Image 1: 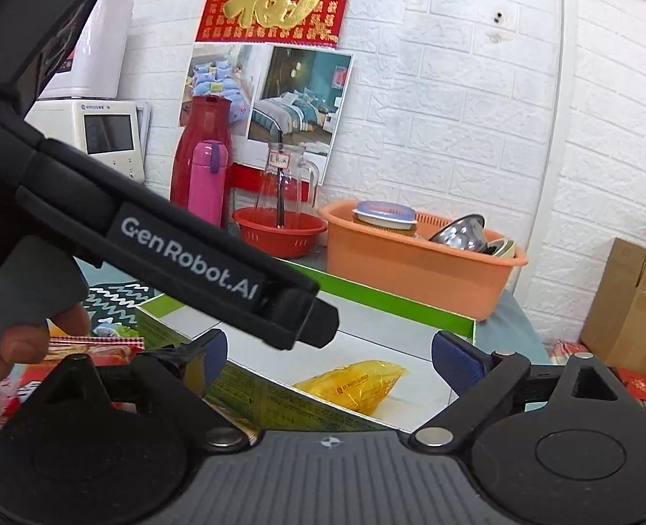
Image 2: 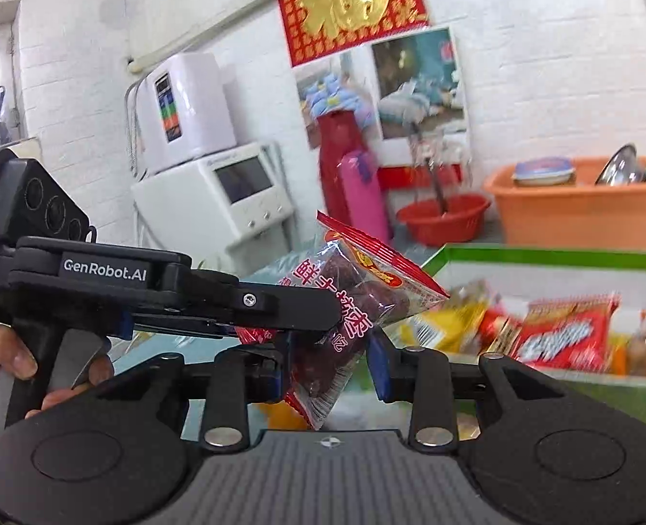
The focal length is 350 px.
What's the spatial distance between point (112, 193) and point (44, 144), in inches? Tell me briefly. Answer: roughly 10.8 in
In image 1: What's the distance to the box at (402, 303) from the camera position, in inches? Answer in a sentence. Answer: I'd estimate 14.7 in.
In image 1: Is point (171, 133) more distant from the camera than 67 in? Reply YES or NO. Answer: NO
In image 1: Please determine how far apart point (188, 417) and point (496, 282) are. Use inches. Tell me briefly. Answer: Roughly 17.9 in.
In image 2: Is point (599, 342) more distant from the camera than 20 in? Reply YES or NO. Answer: NO
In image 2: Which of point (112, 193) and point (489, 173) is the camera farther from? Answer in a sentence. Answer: Point (112, 193), it's more distant.
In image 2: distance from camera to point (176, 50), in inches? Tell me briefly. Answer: 33.9 in.
